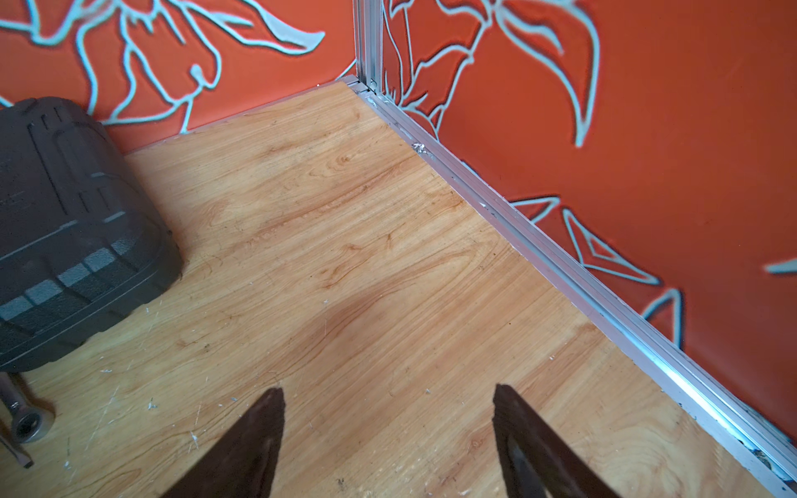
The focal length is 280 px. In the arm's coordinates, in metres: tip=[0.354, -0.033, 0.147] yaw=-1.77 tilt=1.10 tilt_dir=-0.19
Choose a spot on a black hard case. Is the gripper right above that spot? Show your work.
Black hard case: pixel (64, 224)
Going straight down, the gripper lands at: (393, 434)
Gap right in the picture ≈ -0.244 m
Gap up in the picture ≈ 0.115 m
Picture right, in the arm's axes = (cos(yaw), sin(yaw)) = (cos(-1.77), sin(-1.77)) = (-0.198, -0.980)
Picture up, in the arm's axes = (-sin(yaw), cos(yaw)) = (0.980, -0.198)
Move = gap right × picture right + gap up × picture up = -0.244 × (-0.198, -0.980) + 0.115 × (0.980, -0.198) = (0.161, 0.216) m
Goal = tip + move = (0.354, -0.033) + (0.161, 0.216) = (0.515, 0.183) m
Distance to move = √(0.161² + 0.216²) = 0.269 m
Lined up (within 0.02 m)? 0.269 ≥ 0.02, so no
